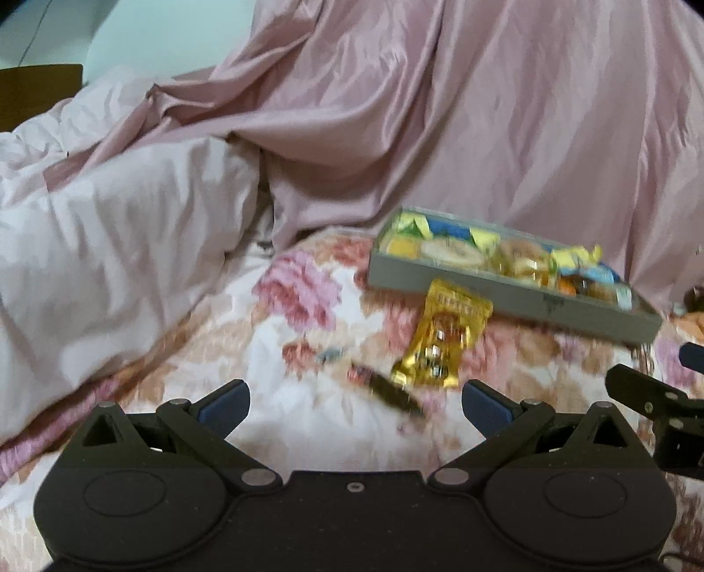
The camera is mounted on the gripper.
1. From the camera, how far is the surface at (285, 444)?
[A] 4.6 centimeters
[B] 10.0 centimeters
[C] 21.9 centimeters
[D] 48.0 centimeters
[C] 21.9 centimeters
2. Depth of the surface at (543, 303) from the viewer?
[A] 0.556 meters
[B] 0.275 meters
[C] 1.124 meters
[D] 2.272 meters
[B] 0.275 meters
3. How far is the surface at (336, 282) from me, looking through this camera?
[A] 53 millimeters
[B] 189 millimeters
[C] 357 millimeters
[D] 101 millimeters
[C] 357 millimeters
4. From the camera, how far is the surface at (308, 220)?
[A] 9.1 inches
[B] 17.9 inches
[B] 17.9 inches
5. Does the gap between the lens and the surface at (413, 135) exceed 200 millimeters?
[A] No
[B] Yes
[B] Yes
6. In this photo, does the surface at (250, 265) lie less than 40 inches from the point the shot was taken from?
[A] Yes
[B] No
[A] Yes
